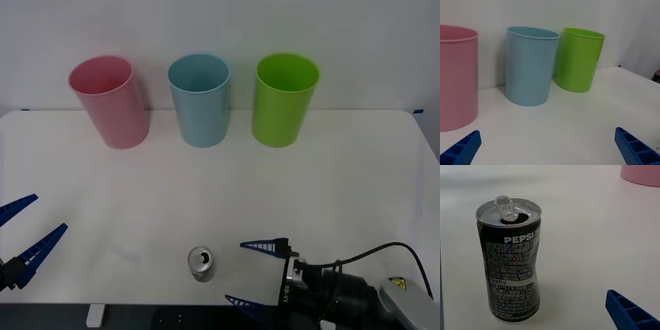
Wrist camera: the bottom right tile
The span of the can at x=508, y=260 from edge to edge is 4.2cm.
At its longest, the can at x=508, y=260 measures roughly 11.2cm.
